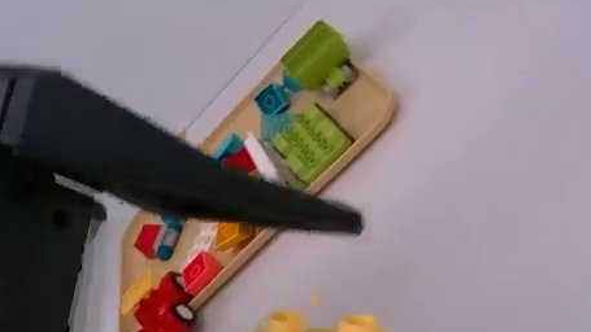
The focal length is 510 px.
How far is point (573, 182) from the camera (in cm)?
29.7
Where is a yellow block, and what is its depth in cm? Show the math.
Pixel: (150, 278)
Edges: (120, 309), (156, 273)
Span in pixels = √((156 - 120)² + (309 - 273)²) = 51 px
True span ≈ 5.8 cm
Depth = focal length × true span / span in pixels = 510 × 5.8 / 51 = 58.0 cm
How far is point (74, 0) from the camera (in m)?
0.68
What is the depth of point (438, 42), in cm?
46.5
